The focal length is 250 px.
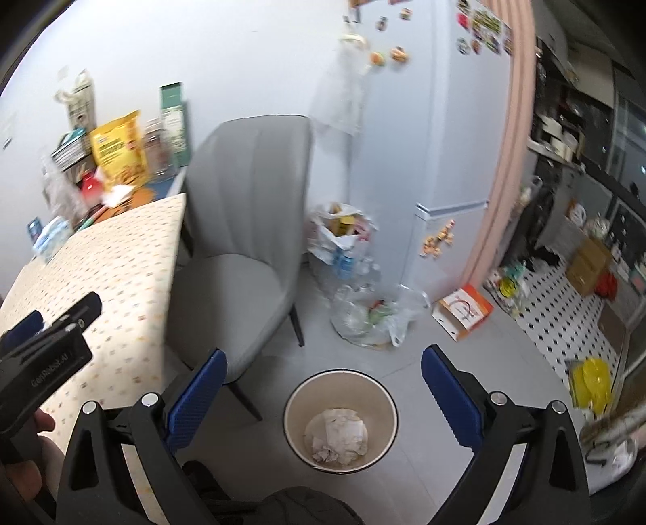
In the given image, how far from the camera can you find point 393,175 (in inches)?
34.65

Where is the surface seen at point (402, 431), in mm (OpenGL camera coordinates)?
(305, -586, -780)

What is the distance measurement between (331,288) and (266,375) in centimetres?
49.9

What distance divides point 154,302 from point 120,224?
0.353 meters

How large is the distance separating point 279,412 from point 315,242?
0.760m

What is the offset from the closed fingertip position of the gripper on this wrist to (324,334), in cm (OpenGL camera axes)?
(0.9, -22.8, -99.5)

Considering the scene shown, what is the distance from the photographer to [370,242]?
1.163 meters

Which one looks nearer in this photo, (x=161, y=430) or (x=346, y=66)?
(x=161, y=430)

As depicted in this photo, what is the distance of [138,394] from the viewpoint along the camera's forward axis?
0.603ft

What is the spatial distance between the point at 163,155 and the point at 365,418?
1.077 metres

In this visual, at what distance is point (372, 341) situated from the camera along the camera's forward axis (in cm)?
100.9

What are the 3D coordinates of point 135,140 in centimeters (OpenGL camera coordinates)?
(-65.2, 47.5, -57.9)

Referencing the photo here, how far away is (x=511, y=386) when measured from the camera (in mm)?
838

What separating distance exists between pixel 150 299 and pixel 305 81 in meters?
1.038

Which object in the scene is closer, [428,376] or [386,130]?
[428,376]

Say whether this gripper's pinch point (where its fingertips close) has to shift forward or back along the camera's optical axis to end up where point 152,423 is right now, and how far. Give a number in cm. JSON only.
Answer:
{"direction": "back", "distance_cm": 7.8}

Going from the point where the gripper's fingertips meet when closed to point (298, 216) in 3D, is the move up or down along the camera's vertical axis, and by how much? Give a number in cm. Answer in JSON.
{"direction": "up", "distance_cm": 18.5}

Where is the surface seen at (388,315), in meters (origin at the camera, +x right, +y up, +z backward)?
(0.257, -0.149, -0.945)

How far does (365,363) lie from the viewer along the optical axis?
1.012 m

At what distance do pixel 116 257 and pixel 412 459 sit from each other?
106.7 centimetres

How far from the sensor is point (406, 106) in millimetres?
666

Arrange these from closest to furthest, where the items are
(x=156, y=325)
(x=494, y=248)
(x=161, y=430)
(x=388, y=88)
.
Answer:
1. (x=161, y=430)
2. (x=156, y=325)
3. (x=388, y=88)
4. (x=494, y=248)

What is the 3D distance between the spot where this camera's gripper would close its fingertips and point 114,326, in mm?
296

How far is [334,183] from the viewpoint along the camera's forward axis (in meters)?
1.200

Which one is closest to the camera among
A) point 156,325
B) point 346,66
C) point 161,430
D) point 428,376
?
point 161,430

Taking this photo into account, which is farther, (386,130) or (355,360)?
(355,360)

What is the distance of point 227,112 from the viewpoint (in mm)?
797
